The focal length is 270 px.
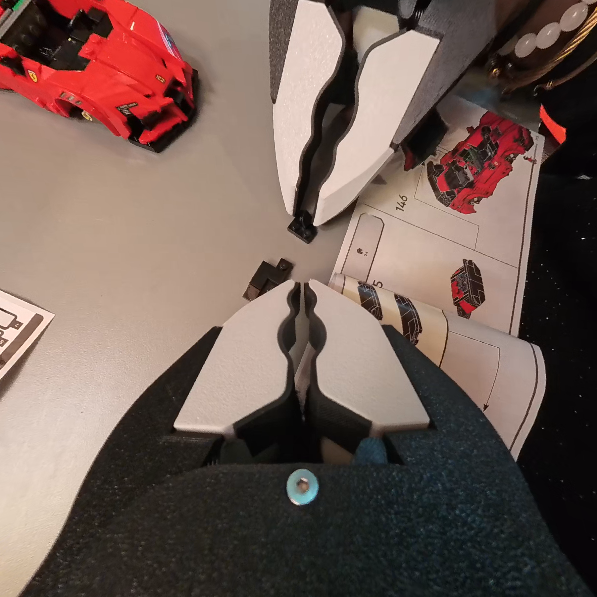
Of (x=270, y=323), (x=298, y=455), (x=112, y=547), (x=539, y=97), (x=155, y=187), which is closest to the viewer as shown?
(x=112, y=547)

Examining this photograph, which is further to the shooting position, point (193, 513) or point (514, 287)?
point (514, 287)

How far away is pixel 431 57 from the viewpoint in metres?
0.111

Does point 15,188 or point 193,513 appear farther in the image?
point 15,188

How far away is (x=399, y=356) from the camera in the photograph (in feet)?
0.270

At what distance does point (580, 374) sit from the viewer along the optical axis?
16.3 centimetres

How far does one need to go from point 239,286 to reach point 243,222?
0.132 ft

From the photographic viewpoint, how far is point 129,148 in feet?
0.539

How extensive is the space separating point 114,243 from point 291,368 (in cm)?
13.5

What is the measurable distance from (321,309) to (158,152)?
145 millimetres

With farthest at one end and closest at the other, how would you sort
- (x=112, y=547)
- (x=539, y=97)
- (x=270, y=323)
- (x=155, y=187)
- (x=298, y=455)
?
(x=539, y=97)
(x=155, y=187)
(x=298, y=455)
(x=270, y=323)
(x=112, y=547)

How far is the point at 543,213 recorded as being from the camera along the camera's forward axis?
193 mm

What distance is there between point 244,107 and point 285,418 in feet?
0.642

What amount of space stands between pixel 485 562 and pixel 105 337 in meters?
0.166

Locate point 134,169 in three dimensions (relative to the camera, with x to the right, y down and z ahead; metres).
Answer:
(-0.098, -0.077, 0.162)

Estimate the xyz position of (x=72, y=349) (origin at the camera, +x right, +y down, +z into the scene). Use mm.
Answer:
(-116, 26, 139)

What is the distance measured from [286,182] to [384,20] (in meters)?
0.083

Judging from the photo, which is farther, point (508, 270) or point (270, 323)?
point (508, 270)

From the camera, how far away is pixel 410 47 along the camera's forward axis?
0.113 meters

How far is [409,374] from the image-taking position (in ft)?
0.250

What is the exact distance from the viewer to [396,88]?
0.389 ft

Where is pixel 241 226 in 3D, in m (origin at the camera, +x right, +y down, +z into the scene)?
(-0.035, -0.043, 0.164)

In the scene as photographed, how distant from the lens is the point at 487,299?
17.1cm
